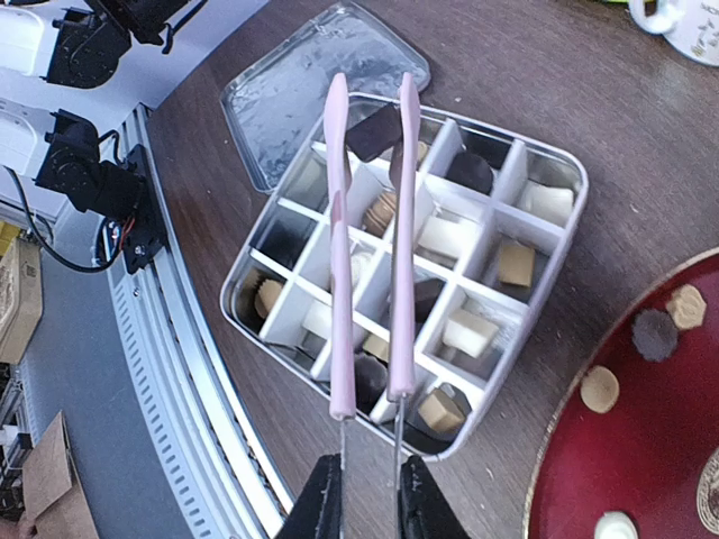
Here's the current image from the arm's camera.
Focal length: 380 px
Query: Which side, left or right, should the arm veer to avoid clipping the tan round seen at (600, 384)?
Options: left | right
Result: left
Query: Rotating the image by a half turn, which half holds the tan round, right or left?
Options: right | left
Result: left
